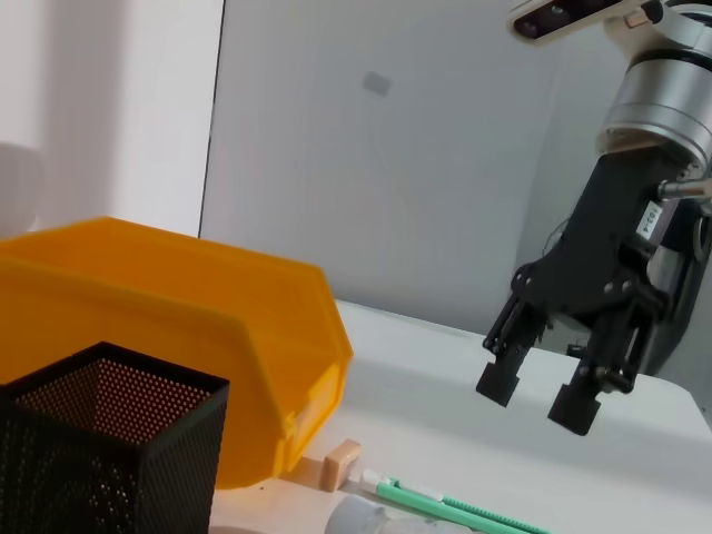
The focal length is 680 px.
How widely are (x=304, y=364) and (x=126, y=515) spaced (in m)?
0.24

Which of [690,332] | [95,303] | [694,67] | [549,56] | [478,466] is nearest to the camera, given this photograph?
[694,67]

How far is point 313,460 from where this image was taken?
465 millimetres

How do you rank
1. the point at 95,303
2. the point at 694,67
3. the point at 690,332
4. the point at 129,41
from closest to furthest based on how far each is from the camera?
the point at 694,67, the point at 95,303, the point at 129,41, the point at 690,332

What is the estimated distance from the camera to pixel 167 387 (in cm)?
32.5

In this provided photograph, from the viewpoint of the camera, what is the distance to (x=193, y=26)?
0.74 meters

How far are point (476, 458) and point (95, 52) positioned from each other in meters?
0.47

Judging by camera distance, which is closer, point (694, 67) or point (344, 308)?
point (694, 67)

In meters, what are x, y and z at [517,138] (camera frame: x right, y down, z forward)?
(0.193, -0.150, 0.775)

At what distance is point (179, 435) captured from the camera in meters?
0.28

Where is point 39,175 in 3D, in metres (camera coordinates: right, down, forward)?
(-0.255, -0.078, 0.565)

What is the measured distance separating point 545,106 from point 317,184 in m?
0.28

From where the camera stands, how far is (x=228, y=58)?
808mm

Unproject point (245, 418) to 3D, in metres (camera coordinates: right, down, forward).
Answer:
(-0.058, 0.084, 0.382)

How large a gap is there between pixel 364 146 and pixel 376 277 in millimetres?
161

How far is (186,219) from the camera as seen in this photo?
83.1 centimetres

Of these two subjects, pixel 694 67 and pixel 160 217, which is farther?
pixel 160 217

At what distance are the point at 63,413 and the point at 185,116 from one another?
51.7 cm

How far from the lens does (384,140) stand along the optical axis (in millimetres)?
799

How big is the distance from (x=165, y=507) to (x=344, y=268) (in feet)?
1.89

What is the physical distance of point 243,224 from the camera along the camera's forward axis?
0.86 m

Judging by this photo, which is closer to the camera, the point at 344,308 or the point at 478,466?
the point at 478,466

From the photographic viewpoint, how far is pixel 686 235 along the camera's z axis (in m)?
1.81
